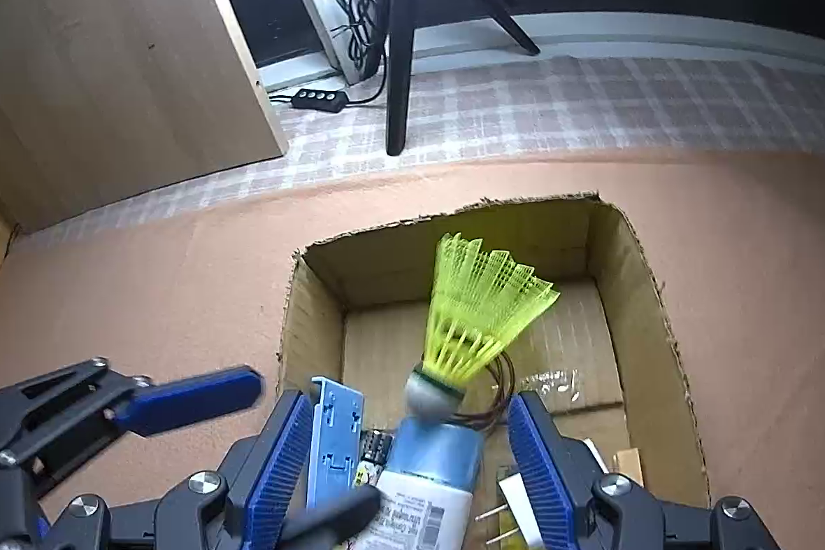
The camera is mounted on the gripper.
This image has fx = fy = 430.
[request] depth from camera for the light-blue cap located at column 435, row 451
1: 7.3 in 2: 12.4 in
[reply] 1
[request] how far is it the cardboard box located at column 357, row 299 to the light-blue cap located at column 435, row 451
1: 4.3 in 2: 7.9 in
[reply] 1
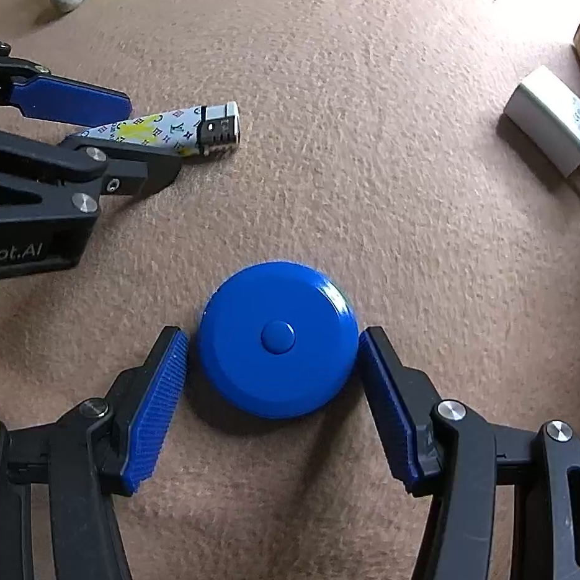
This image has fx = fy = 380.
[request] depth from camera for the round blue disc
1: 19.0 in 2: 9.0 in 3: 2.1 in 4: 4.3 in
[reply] 4
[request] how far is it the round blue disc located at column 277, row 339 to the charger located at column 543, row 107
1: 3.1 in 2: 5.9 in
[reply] 2
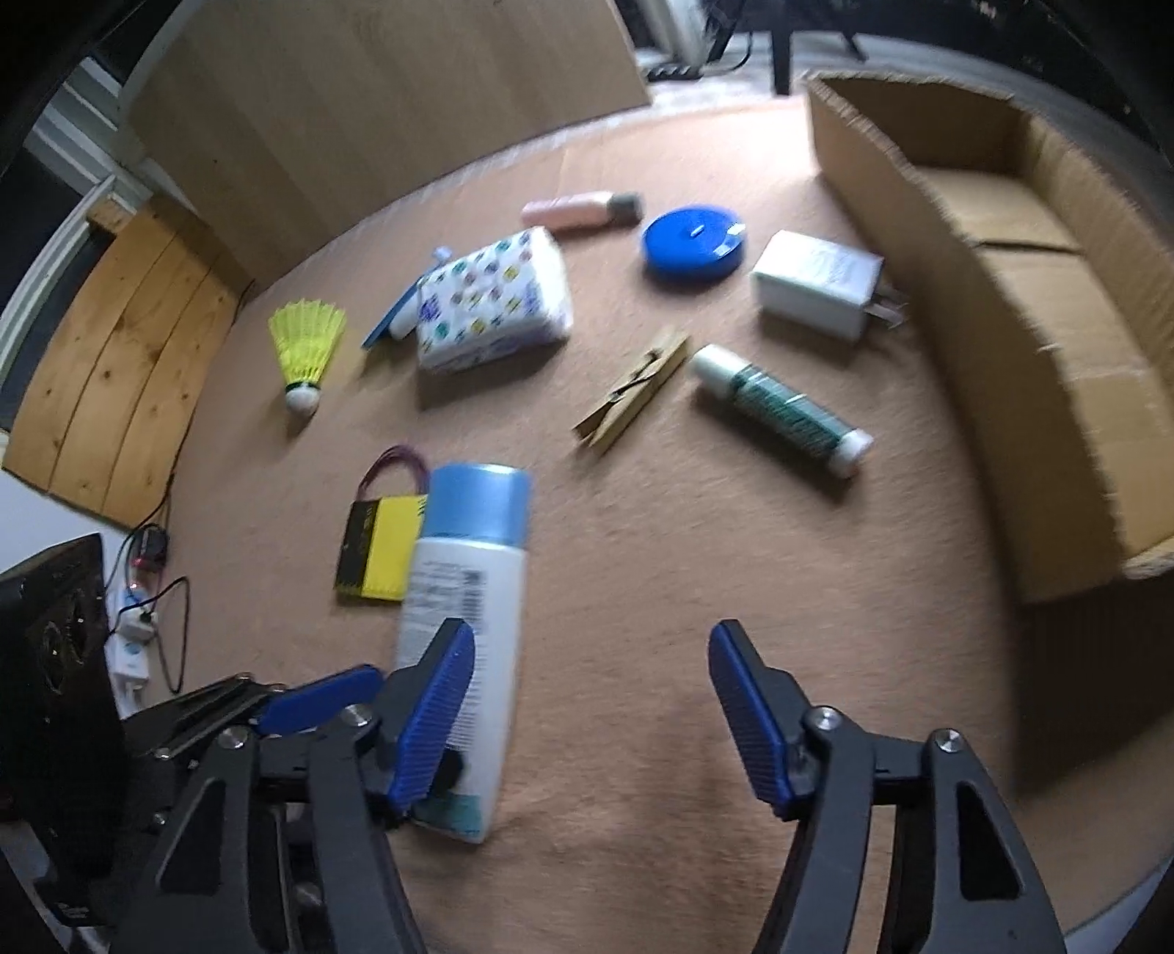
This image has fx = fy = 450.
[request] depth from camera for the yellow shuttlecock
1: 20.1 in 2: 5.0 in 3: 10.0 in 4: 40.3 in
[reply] 3
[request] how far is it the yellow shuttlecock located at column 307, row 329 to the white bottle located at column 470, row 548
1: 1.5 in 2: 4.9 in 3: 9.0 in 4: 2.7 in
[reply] 3
